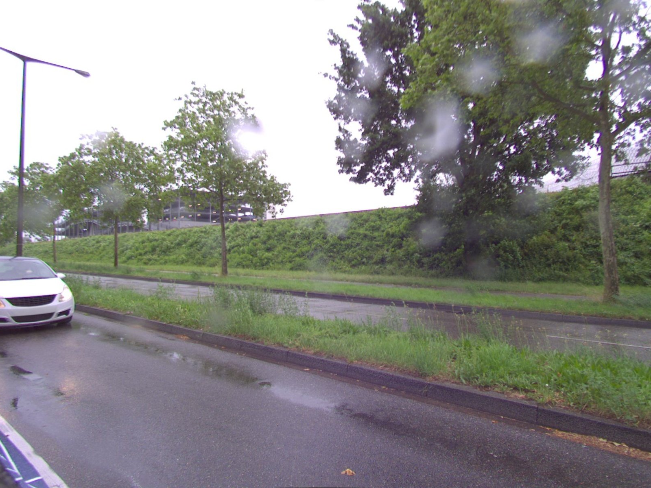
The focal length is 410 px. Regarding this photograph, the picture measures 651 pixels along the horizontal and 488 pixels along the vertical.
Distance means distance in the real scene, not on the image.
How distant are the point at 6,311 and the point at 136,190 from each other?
85.3 ft

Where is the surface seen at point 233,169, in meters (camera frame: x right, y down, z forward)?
(-5.08, -3.99, 22.34)

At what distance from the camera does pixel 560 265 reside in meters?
22.2

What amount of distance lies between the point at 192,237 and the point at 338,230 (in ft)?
86.3

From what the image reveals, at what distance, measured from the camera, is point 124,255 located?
60.4 m

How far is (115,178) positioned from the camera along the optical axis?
104 ft

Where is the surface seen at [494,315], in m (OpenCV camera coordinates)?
(4.71, 1.93, 11.31)

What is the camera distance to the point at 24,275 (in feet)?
30.4

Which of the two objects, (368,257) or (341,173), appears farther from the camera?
(368,257)

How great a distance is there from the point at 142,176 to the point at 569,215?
33840mm

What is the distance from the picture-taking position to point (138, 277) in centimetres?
2600

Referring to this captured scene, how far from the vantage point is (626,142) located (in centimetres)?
1307

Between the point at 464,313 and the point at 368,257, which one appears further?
the point at 368,257

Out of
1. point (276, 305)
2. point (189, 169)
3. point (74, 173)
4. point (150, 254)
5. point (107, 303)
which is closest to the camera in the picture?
point (276, 305)

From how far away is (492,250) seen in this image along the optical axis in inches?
996

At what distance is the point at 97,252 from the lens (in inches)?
2876

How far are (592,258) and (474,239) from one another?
5.95m

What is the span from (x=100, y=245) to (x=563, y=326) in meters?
81.7

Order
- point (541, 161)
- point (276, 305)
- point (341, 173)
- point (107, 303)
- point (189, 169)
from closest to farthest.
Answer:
point (276, 305), point (107, 303), point (541, 161), point (189, 169), point (341, 173)

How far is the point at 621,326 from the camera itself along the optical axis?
953 centimetres

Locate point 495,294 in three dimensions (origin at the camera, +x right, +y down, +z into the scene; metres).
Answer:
(6.17, 1.78, 14.76)

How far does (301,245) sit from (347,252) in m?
6.20

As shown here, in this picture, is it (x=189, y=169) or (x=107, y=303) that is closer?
(x=107, y=303)
